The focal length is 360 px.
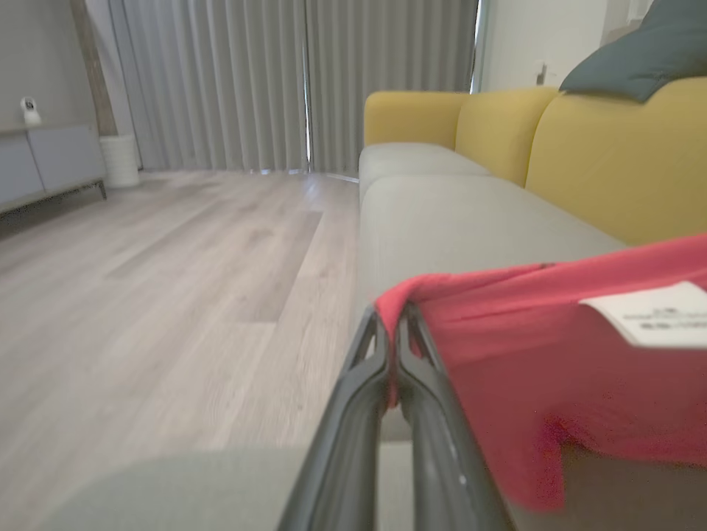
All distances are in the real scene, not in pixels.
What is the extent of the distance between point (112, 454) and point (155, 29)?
137.52 inches

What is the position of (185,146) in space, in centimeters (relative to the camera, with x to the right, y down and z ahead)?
(-150.9, -107.7, 344.6)

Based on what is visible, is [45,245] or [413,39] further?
[413,39]

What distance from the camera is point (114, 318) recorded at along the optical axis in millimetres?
1155

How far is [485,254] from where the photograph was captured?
1.940ft

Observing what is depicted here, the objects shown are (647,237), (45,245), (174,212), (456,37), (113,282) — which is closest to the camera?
(647,237)

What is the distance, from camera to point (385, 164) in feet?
5.196

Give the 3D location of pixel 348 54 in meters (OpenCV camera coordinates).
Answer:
(-0.035, -1.770, 3.085)

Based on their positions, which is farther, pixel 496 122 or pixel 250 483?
pixel 496 122

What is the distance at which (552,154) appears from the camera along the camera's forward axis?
1.129m

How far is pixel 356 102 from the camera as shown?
3.227 meters

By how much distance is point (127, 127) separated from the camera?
3316 mm

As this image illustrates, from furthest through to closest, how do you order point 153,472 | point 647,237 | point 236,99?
point 236,99
point 647,237
point 153,472

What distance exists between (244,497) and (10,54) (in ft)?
10.090

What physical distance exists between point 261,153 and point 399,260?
312.6 cm

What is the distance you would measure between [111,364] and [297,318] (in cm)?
48.0

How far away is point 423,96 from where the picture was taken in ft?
7.694

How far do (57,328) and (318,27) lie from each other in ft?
9.552

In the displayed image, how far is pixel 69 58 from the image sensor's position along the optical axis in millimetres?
2666

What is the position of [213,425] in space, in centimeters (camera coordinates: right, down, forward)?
(-28.7, 32.8, 75.2)

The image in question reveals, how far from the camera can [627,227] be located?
2.495 ft

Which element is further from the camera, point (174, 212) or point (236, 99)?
point (236, 99)

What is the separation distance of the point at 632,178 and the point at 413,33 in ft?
9.266
